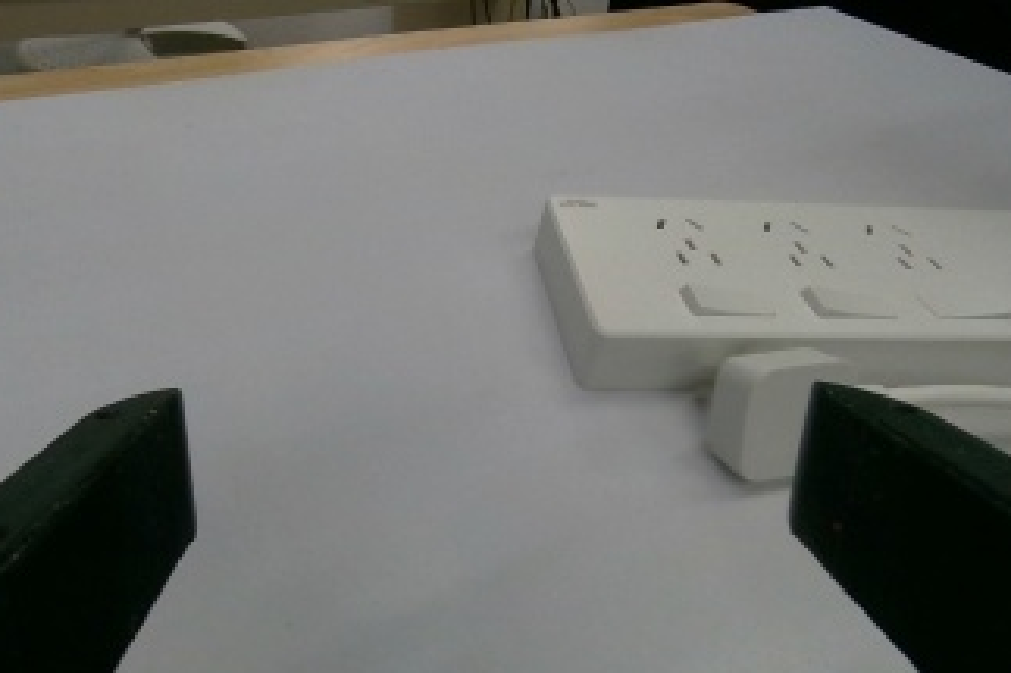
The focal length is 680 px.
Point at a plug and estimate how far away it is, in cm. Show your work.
Pixel: (762, 383)
Edges: (726, 462), (805, 349)
Span in pixels = √((805 - 726)² + (462 - 349)²) = 138 px
Actual span ≈ 3.9 cm
Distance from the camera = focal length · actual span / span in pixels = 680 · 3.9 / 138 = 19.2 cm
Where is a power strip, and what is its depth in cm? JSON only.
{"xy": [934, 292], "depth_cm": 24.0}
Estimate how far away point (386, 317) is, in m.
0.25
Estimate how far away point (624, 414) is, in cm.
22.0
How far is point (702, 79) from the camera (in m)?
0.45
